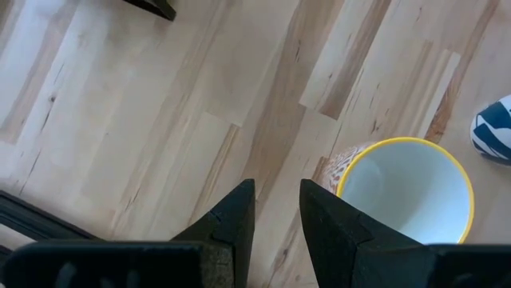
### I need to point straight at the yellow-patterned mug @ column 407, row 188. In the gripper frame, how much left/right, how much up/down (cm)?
right 14.2 cm, then down 7.4 cm

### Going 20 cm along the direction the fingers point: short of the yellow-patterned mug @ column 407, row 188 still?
no

